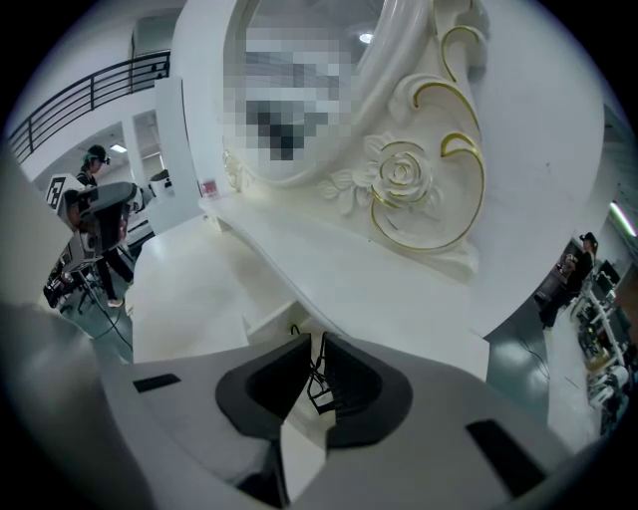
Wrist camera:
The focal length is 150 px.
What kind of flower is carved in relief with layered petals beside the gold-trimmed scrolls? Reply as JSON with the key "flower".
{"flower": "rose"}
Q: distance between the spot at pixel 272,253 and the spot at pixel 274,326? Round it.
As the crow flies, the spot at pixel 272,253 to the spot at pixel 274,326 is 9 cm.
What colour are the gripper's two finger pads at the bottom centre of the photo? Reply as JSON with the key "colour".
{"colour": "black"}
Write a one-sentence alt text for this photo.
A fisheye view from a gripper facing an ornate white vanity with a mirror, with people working in the room on either side.
